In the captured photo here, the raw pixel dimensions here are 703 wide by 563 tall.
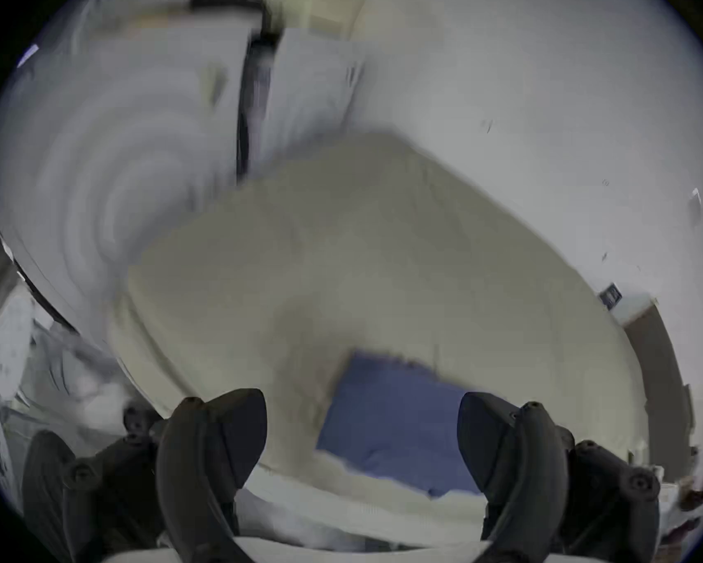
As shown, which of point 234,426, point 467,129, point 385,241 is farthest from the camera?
point 467,129

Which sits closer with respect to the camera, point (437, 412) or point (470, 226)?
point (437, 412)

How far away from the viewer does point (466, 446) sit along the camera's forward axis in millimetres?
76

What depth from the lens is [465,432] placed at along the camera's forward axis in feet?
0.266

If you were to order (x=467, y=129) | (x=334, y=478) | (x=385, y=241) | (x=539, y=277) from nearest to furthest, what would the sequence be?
1. (x=334, y=478)
2. (x=385, y=241)
3. (x=539, y=277)
4. (x=467, y=129)

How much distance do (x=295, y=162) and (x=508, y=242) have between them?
0.731 meters

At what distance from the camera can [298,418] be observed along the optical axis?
0.260m

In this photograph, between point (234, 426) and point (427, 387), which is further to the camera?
point (427, 387)

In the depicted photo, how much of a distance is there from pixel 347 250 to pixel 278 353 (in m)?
0.224

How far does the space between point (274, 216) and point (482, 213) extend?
2.354ft

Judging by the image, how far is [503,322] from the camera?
438 mm

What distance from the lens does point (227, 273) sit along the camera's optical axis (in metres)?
0.346

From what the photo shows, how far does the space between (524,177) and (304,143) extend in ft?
3.230

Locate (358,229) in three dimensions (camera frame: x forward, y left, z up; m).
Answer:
(0.474, -0.015, 0.108)

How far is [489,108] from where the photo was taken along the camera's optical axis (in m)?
0.718

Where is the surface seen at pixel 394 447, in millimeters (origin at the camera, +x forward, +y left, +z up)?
(252, -54, -218)

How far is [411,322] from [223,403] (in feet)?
1.123

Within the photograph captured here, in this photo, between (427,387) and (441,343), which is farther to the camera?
(441,343)

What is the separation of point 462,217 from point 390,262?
1.263ft

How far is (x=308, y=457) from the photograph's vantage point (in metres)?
0.238

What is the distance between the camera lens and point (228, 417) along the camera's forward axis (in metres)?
0.065

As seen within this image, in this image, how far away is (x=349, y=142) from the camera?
748 millimetres

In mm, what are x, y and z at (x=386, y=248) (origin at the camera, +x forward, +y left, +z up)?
(464, -71, 67)
